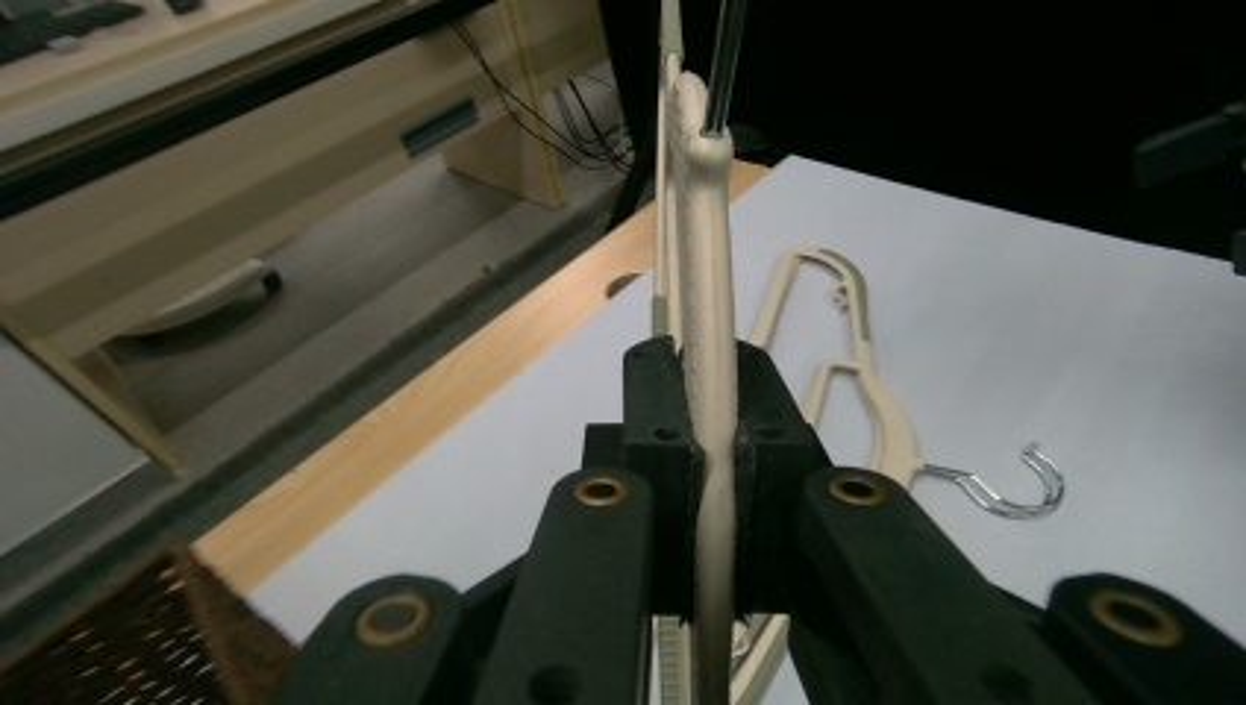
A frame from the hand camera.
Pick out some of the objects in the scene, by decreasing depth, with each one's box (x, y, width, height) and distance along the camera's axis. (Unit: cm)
- wooden desk: [0, 0, 605, 464], 112.4 cm
- wooden desk: [194, 206, 458, 387], 47.1 cm
- wooden desk: [200, 159, 1046, 481], 47.0 cm
- brown wicker basket: [0, 543, 297, 162], 31.8 cm

